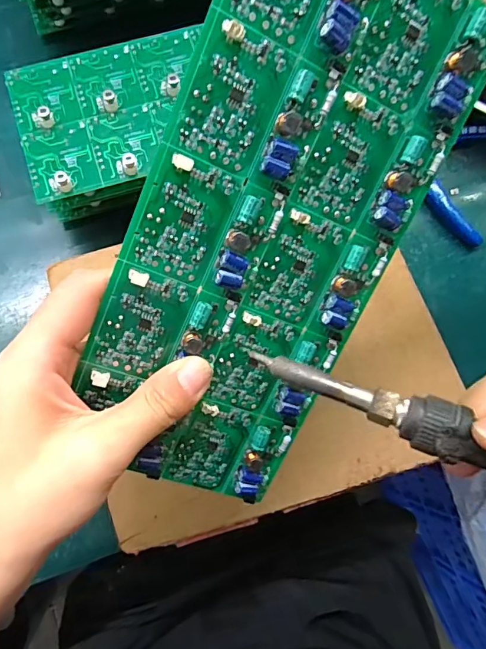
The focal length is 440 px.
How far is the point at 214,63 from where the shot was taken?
0.153m

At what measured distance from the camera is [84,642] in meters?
0.426

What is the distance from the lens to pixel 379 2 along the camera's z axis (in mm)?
161

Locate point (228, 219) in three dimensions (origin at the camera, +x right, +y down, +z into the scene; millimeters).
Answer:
(-7, -40, 171)

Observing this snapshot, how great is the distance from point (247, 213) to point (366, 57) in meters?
0.069

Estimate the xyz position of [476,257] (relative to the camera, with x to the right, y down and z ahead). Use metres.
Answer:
(0.186, -0.053, 0.379)

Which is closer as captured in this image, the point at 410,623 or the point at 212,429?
the point at 212,429

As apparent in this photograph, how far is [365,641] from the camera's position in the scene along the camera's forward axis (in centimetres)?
37.0

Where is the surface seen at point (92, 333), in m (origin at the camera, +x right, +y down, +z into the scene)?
(-0.061, 0.004, 0.172)

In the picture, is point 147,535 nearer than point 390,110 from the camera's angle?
No

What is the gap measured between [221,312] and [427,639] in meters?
0.438

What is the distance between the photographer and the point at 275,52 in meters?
0.157

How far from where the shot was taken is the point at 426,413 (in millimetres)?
151

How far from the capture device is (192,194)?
0.541 ft

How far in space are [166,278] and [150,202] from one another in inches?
1.16

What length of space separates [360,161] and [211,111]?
6.1 centimetres

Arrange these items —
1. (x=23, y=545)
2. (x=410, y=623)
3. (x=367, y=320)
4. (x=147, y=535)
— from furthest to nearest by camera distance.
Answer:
(x=410, y=623) → (x=367, y=320) → (x=147, y=535) → (x=23, y=545)

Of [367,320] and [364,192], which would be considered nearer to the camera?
[364,192]

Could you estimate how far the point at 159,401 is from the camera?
0.167 meters

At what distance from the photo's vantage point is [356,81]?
0.167 metres

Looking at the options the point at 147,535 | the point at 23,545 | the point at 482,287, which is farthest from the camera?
the point at 482,287

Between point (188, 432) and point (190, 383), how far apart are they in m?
0.036

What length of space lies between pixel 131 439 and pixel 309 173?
12.1 centimetres
